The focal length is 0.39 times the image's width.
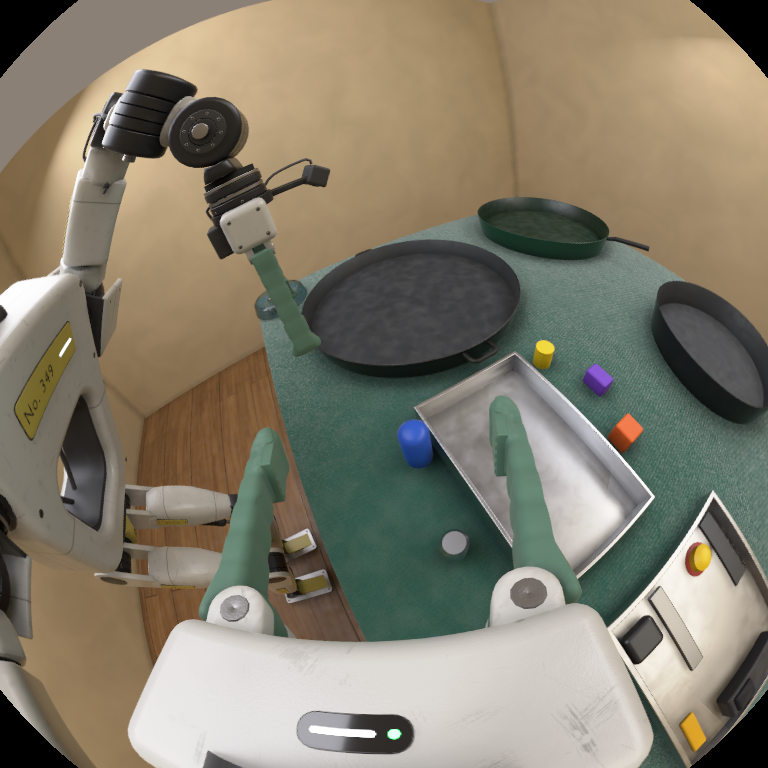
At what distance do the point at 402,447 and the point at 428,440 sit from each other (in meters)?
0.05

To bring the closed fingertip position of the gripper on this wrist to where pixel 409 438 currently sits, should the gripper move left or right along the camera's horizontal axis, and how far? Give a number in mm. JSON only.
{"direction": "right", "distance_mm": 41}

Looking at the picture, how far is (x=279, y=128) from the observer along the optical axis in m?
1.21

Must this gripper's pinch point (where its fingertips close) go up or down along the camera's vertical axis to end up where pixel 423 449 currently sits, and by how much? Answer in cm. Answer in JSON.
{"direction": "down", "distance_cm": 7.8}

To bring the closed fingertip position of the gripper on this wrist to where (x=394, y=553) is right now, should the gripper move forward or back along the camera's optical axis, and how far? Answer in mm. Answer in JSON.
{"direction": "forward", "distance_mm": 269}

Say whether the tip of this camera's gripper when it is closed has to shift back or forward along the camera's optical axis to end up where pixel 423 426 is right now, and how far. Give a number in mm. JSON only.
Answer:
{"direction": "forward", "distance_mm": 309}

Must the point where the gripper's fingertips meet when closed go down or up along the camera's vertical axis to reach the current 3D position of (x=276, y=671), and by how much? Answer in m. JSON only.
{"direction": "down", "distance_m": 0.022}

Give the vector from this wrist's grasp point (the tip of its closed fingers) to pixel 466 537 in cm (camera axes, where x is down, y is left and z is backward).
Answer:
(18.4, -11.5, -19.2)

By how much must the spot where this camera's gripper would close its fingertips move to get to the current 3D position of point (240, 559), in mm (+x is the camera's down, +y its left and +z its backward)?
(27, 48, 95)

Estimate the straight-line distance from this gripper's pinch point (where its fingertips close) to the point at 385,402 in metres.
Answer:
0.48

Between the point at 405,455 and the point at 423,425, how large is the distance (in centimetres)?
7.1

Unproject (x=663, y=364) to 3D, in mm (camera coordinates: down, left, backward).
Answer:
(-51, -733, -529)

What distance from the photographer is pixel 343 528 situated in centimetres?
48.9

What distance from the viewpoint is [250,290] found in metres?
1.85

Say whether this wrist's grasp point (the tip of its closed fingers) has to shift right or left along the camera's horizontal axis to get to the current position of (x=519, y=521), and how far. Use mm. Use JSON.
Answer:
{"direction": "right", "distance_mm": 43}

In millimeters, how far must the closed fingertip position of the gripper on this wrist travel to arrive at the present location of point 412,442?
306

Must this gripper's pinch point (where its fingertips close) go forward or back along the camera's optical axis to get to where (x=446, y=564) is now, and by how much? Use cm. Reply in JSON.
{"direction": "forward", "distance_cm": 23.9}

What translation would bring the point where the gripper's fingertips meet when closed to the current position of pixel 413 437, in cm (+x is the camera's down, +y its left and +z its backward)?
(5.5, -4.7, -29.7)

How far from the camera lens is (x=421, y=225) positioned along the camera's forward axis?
207.1 cm

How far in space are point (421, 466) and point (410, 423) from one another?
0.330ft
